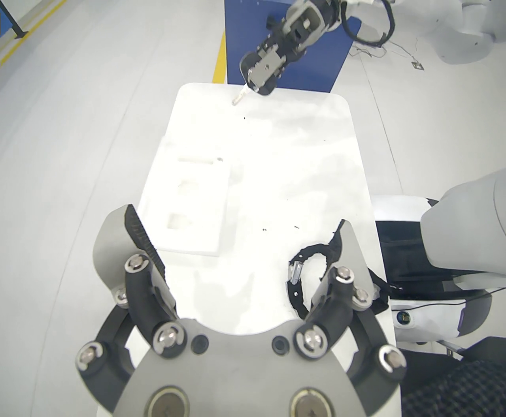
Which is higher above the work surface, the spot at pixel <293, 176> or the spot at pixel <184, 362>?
The spot at pixel <184, 362>
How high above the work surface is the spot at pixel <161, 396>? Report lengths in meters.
0.377 meters
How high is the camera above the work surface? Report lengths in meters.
0.440 meters
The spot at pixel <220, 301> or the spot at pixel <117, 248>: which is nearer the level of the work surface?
The spot at pixel <220, 301>
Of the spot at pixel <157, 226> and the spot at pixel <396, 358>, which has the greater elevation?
The spot at pixel <396, 358>
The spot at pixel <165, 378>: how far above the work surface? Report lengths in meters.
0.375 meters
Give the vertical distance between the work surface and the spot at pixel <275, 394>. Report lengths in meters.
0.377 meters
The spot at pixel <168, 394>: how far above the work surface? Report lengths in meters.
0.377 meters
